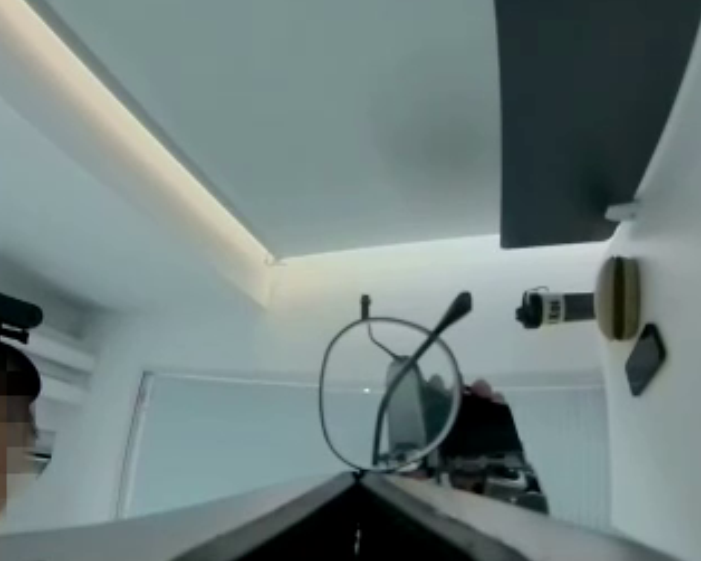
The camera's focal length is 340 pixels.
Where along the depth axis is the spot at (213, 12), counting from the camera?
About 461 millimeters
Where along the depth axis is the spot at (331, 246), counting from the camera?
About 1041 millimeters
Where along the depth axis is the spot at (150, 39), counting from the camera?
About 497 millimeters
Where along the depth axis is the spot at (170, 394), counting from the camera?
About 1185 millimeters
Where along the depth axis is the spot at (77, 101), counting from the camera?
About 554 millimeters
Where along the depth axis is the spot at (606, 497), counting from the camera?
About 603 millimeters
